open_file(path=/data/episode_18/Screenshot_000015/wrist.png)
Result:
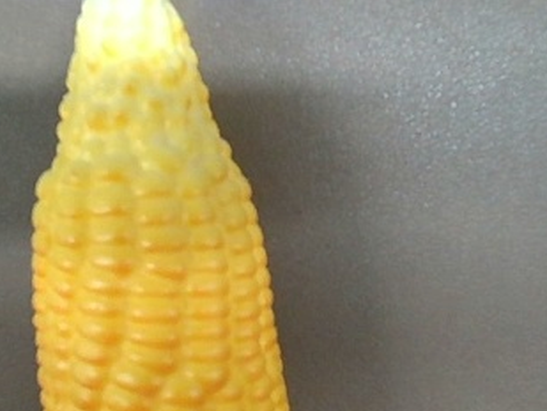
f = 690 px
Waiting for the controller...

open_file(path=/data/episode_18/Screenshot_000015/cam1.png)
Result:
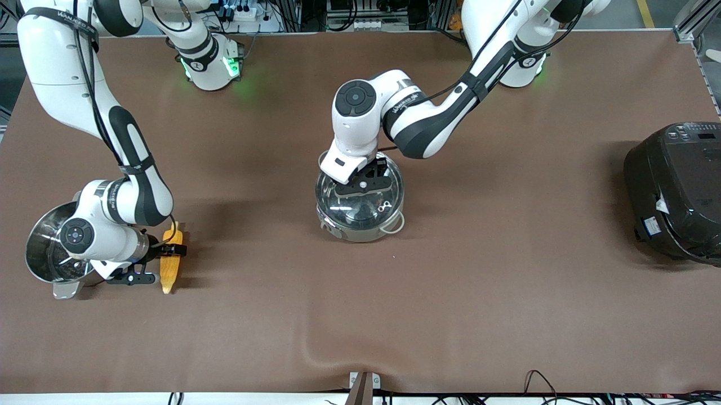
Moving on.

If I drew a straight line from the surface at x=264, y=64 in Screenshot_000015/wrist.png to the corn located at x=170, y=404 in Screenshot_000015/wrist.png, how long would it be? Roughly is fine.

About 71mm.

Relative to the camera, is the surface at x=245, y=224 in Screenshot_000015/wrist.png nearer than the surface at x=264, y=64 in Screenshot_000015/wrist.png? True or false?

True.

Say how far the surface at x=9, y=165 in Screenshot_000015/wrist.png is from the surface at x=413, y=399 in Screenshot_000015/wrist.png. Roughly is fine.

About 101mm.

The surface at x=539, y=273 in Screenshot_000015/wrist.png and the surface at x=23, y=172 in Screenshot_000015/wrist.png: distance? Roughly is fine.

About 111mm.

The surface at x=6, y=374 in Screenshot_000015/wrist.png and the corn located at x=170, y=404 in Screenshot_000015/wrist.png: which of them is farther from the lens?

The surface at x=6, y=374 in Screenshot_000015/wrist.png.

